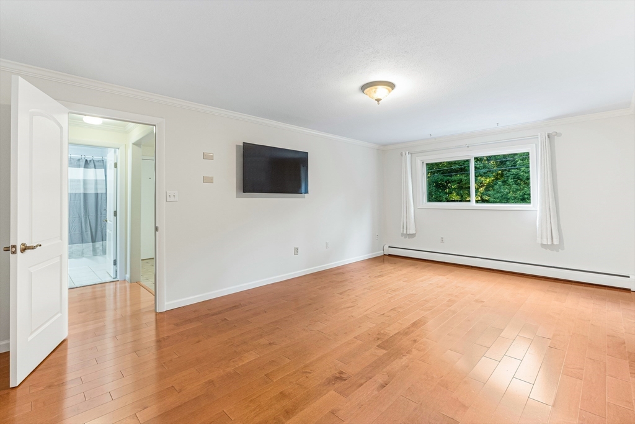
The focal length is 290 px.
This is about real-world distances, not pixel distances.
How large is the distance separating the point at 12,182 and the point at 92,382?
4.85ft

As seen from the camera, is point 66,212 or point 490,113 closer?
point 66,212

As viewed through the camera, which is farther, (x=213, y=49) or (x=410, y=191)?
(x=410, y=191)

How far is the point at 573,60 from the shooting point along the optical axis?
2.52 meters

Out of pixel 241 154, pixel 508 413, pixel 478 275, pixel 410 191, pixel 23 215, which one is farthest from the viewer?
pixel 410 191

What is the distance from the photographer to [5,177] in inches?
95.0

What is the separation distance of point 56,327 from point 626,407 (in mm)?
4210

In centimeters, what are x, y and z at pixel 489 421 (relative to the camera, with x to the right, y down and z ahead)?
(97, 118, 162)

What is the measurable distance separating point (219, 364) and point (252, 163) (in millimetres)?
2562

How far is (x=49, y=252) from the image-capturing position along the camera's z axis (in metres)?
2.39

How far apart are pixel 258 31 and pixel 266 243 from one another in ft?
9.44

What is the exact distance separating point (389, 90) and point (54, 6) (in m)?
2.67

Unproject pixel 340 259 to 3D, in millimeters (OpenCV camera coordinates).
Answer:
(439, 913, 5570)

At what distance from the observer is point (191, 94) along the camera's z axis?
3.22 m

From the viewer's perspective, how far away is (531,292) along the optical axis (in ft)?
12.9

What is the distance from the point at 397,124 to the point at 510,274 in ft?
10.4

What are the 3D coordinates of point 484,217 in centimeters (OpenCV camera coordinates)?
(304, 10, 524)

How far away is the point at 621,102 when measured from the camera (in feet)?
11.9

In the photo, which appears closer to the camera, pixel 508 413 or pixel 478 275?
pixel 508 413

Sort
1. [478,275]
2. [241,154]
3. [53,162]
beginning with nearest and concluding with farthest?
1. [53,162]
2. [241,154]
3. [478,275]

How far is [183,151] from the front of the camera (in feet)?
11.3

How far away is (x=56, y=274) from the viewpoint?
251 cm

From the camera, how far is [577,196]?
4.31 meters
